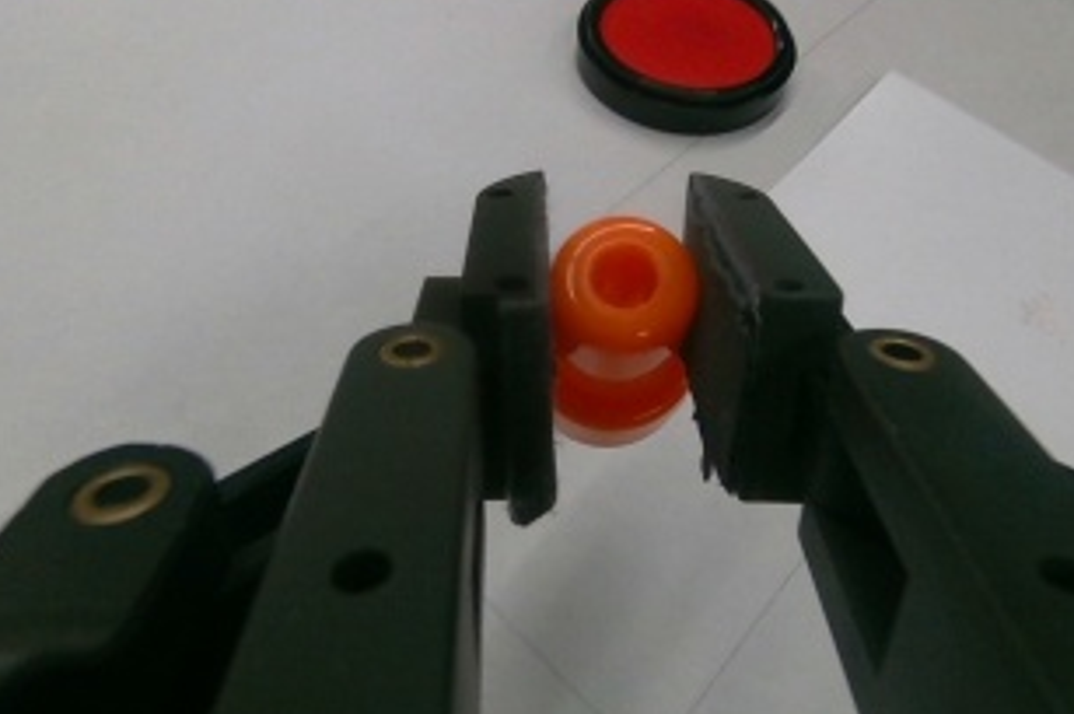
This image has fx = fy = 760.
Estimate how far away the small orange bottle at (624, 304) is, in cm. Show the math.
Physical size ≈ 3.2 cm
Edge pixels: (624, 218), (624, 442)
Apparent size = 442 - 218 = 224 px
Depth = focal length × physical size / apparent size = 760 × 3.2 / 224 = 10.9 cm
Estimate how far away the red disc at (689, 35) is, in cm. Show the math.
Physical size ≈ 5.5 cm
Edge pixels: (603, 35), (774, 35)
Apparent size = 774 - 603 = 171 px
Depth = focal length × physical size / apparent size = 760 × 5.5 / 171 = 24.4 cm
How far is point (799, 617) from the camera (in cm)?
15.2
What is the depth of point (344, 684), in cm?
4.5
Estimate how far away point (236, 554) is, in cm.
6.8
